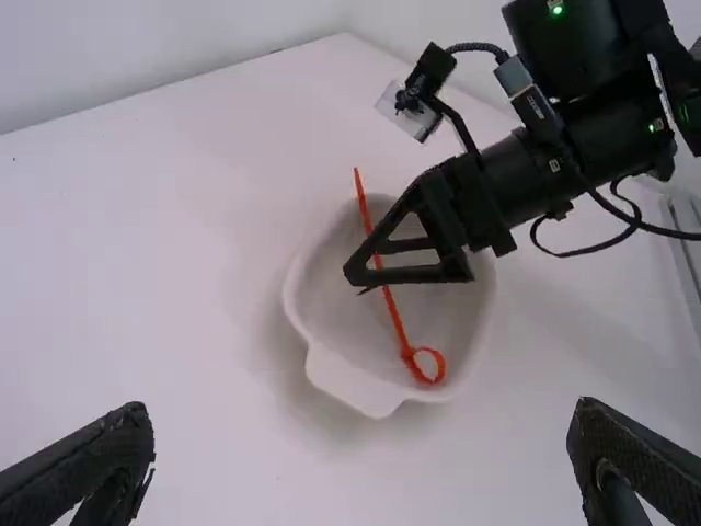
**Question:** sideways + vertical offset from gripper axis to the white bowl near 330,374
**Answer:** 1.8 cm to the left and 9.0 cm down

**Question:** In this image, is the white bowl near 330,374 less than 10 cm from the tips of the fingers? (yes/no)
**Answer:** No

